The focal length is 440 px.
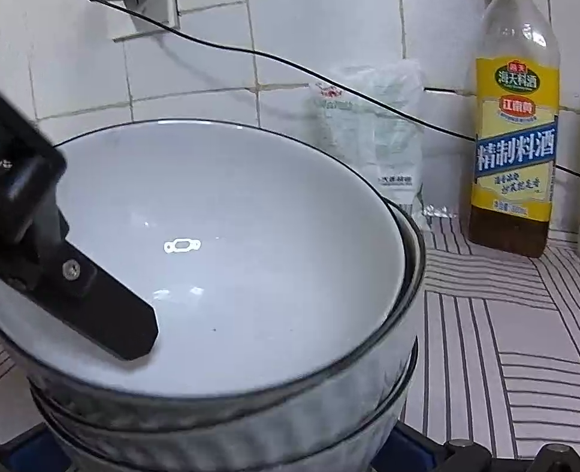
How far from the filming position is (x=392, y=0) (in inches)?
15.31

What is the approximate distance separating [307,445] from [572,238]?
0.440m

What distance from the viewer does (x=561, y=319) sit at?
256 millimetres

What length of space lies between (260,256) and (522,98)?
11.62 inches

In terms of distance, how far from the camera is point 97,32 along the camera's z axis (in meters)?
0.460

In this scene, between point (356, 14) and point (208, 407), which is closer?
point (208, 407)

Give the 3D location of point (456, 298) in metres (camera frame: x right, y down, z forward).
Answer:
(0.113, 0.038, 0.284)

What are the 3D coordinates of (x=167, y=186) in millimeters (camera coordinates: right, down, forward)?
(-41, -17, 146)

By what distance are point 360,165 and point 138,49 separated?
11.19 inches

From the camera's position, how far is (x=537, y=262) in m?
0.340

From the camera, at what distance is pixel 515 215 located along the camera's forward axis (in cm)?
35.3

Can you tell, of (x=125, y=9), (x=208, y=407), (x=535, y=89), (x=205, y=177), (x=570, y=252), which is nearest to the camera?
(x=208, y=407)

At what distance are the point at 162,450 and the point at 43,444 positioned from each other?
0.045 m

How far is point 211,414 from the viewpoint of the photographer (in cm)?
6.6

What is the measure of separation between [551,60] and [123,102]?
0.450 meters

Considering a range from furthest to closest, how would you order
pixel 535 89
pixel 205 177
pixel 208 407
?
pixel 535 89
pixel 205 177
pixel 208 407

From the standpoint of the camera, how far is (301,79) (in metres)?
0.439

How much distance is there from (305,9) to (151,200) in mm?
351

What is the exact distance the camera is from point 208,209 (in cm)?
14.9

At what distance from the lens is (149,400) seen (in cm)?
6.4

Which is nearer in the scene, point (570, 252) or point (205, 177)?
point (205, 177)

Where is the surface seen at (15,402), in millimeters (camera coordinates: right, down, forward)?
(-139, 81, 183)

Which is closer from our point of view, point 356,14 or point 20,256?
point 20,256
